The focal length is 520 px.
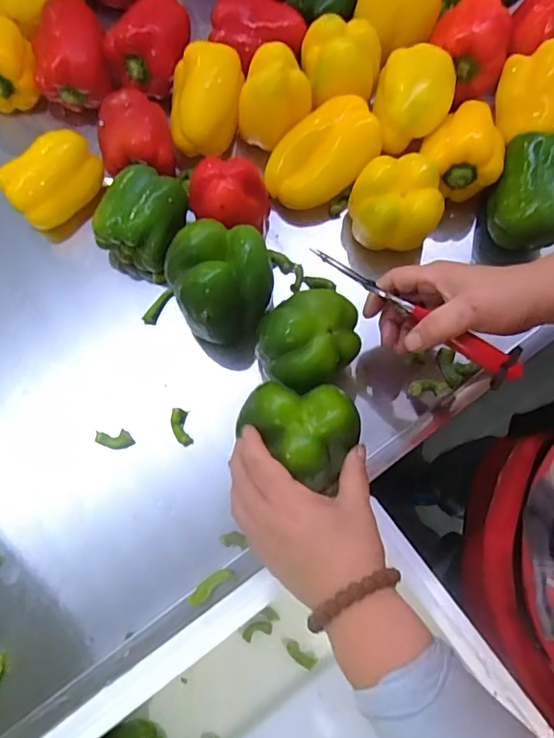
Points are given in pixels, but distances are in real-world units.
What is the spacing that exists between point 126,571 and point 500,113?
578 mm

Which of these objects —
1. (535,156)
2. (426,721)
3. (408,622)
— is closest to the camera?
(426,721)

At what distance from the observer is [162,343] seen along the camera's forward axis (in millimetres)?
564

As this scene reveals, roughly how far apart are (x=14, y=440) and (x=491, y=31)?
2.070ft

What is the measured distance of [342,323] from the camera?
43.5 centimetres

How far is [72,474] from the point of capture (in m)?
0.508

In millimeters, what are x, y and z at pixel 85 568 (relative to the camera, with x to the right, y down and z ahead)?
(-172, 180, 466)

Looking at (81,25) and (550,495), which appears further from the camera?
(81,25)

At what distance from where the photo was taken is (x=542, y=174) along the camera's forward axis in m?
0.485

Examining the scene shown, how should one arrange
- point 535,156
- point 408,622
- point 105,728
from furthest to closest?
point 535,156
point 105,728
point 408,622

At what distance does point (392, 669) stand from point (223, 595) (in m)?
0.173

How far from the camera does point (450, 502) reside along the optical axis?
103.8 centimetres

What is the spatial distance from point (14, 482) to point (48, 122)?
0.403 metres

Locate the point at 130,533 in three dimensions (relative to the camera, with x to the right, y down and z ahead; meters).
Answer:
(-0.137, 0.154, 0.484)

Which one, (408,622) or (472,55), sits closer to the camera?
(408,622)

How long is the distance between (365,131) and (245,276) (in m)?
0.197

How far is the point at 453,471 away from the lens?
39.70 inches

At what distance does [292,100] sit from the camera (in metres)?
0.489

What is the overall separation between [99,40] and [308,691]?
28.83 inches

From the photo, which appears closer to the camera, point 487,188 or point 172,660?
point 172,660

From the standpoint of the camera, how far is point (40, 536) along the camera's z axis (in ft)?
1.557

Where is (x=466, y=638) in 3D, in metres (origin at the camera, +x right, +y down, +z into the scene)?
(0.154, 0.219, 0.419)

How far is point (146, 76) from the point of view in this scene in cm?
54.1
